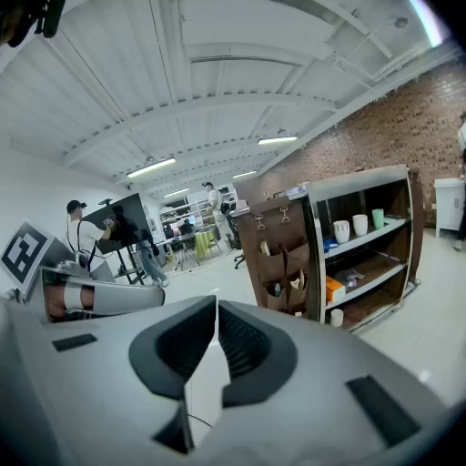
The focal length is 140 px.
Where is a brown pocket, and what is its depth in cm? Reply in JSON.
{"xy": [271, 266], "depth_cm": 51.2}
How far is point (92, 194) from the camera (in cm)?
241.6
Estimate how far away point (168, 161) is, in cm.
280.7
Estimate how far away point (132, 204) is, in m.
1.845
